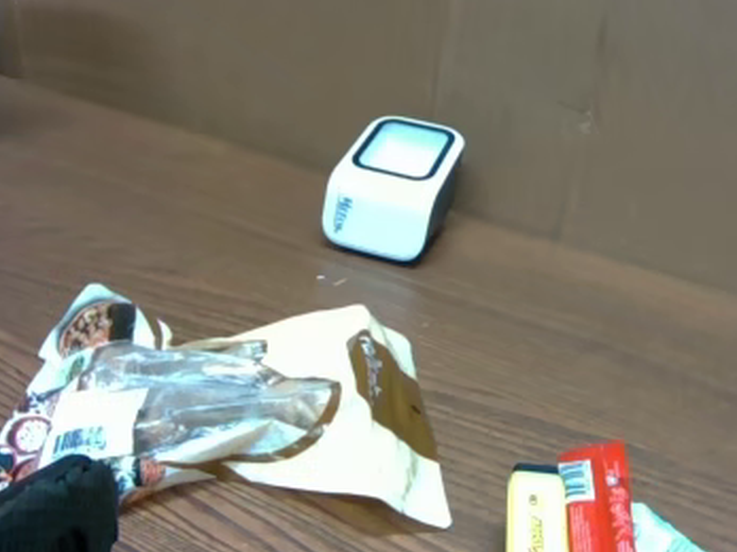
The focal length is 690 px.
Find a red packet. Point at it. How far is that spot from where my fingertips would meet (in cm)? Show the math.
Where the fingertips would meet: at (446, 494), depth ≈ 9.5 cm
Red packet: at (593, 466), depth ≈ 32.8 cm
Ahead = object depth − fingertip depth = 32.8 − 9.5 = 23.3 cm
Right of the fingertips ≈ 6.9 cm
Down from the fingertips ≈ 7.2 cm
Total distance = √(ahead² + right² + down²) = √(23.3² + 6.9² + 7.2²) = 25.3 cm
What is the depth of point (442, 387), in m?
0.424
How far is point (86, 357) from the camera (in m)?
0.354
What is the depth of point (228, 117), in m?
0.789
